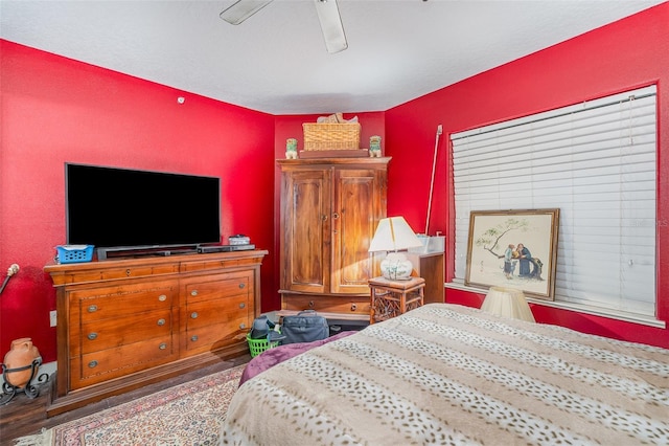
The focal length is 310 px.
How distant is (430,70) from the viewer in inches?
105

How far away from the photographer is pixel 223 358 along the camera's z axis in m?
2.66

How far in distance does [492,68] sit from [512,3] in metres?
0.82

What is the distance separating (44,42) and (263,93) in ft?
5.44

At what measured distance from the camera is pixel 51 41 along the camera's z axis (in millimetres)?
2223

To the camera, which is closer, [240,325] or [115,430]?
[115,430]

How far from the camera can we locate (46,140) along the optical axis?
7.77 feet

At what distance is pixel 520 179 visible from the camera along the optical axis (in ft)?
8.13

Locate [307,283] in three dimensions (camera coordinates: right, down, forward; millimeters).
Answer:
(-281, 634, 3250)

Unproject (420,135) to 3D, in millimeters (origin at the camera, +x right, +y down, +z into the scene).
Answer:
(903, -914, 3225)

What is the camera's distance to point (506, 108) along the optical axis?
8.42 feet

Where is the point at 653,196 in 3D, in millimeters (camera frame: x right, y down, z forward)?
(1948, -163, 1879)

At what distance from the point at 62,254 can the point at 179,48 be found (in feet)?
5.53

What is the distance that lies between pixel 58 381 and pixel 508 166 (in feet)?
11.7

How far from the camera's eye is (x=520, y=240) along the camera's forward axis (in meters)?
2.39

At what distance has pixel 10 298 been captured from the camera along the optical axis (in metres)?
2.24

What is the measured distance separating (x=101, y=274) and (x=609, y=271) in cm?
342

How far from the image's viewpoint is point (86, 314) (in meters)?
2.06

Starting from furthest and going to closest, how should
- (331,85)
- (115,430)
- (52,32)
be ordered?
(331,85) > (52,32) > (115,430)

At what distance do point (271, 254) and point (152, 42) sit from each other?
7.70ft

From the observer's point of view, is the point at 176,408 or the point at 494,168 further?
the point at 494,168

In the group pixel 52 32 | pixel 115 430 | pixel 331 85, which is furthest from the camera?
pixel 331 85
